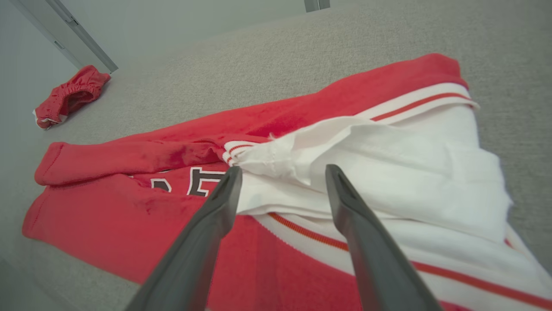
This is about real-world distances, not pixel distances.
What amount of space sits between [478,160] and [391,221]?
0.052 meters

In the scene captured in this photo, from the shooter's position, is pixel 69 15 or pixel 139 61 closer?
pixel 139 61

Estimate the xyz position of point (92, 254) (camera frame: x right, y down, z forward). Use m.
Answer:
(-0.156, 0.085, 0.176)

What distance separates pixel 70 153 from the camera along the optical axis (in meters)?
0.249

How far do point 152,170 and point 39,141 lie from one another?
41.0 cm

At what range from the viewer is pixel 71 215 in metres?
0.208

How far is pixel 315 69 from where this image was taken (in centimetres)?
21.4

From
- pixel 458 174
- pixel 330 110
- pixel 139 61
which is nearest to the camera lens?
pixel 458 174

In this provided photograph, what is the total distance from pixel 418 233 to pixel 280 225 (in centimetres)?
6.5

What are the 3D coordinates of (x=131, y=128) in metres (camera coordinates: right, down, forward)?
(-0.187, -0.035, 0.272)

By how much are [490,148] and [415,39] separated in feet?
0.426

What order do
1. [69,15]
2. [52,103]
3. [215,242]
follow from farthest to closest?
[69,15] > [52,103] > [215,242]

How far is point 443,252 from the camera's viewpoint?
88 millimetres

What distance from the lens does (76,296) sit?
17.1 centimetres

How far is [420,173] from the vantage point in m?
0.103

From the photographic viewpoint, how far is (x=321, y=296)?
10.2 cm

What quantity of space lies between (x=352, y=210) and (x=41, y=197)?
0.356 m

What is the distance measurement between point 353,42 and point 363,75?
9.4 centimetres

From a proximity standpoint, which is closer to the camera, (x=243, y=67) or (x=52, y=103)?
(x=243, y=67)

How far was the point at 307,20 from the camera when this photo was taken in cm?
31.4

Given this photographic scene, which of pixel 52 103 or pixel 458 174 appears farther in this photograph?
pixel 52 103

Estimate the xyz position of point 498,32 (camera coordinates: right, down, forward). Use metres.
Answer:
(0.191, -0.105, 0.170)

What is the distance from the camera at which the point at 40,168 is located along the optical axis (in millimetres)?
245
